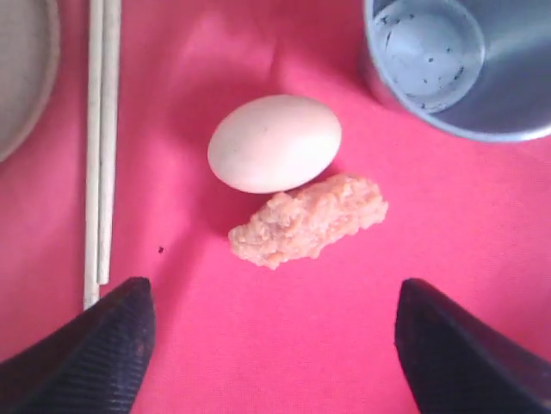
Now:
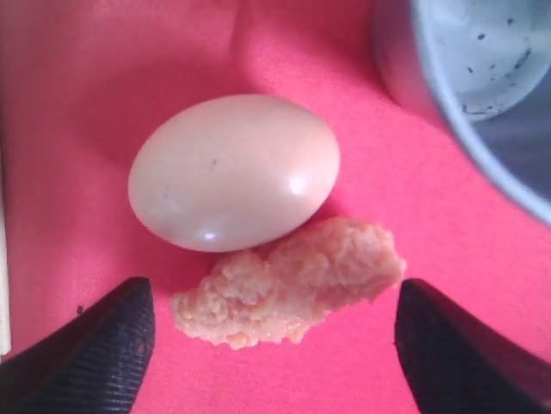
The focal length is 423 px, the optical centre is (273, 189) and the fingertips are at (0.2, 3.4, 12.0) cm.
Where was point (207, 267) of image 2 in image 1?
[256, 206]
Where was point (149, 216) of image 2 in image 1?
[221, 167]
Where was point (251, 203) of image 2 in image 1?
[287, 156]
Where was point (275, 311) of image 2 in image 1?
[302, 230]
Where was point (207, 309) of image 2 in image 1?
[256, 233]
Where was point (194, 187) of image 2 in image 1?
[252, 146]
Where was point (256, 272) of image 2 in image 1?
[289, 203]
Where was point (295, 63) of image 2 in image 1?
[312, 78]
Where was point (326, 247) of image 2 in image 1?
[334, 189]
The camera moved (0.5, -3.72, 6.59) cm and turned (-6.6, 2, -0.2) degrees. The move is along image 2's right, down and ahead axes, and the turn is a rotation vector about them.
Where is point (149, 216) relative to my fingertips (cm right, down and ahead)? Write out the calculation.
In image 1: (221, 167)
Lens distortion: small
With the camera's turn undone = (221, 167) rotated by (6.6, -2, 0.2) degrees = (205, 117)
Shift in y = 117 - 216 = -99 px
Pixels from centre = 117 - 189 = -72 px
Depth = (focal length * move down - pixels from centre * move ahead) / shift = (423 * (-3.72) - (-72) * 6.59) / (-99) = (-1573.56 - (-474.48)) / (-99) = -1099.08 / (-99) = 11.1 cm
Right of the camera = (x - centre x) * depth / focal length = (149 - 273) * 11.1 / 423 = -3.3 cm
Down from the camera = (y - centre y) * depth / focal length = (216 - 189) * 11.1 / 423 = 0.7 cm
Offset = (right, down, depth) - fingertips = (-3.3, 0.7, 11.1) - (0.2, 3.4, 12.0) = (-3.5, -2.7, -0.9) cm
Would closing now pinch that exact spot? no
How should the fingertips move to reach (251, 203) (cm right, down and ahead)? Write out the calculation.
In image 1: (287, 156)
Lens distortion: small
With the camera's turn undone = (287, 156) rotated by (6.6, -2, 0.2) degrees = (273, 106)
Shift in y = 106 - 203 = -97 px
Pixels from centre = 106 - 189 = -83 px
Depth = (focal length * move down - pixels from centre * move ahead) / shift = (423 * (-3.72) - (-83) * 6.59) / (-97) = (-1573.56 - (-546.97)) / (-97) = -1026.59 / (-97) = 10.6 cm
Right of the camera = (x - centre x) * depth / focal length = (251 - 273) * 10.6 / 423 = -0.6 cm
Down from the camera = (y - centre y) * depth / focal length = (203 - 189) * 10.6 / 423 = 0.4 cm
Offset = (right, down, depth) - fingertips = (-0.6, 0.4, 10.6) - (0.2, 3.4, 12.0) = (-0.8, -3.0, -1.4) cm
Would closing now pinch that exact spot? no
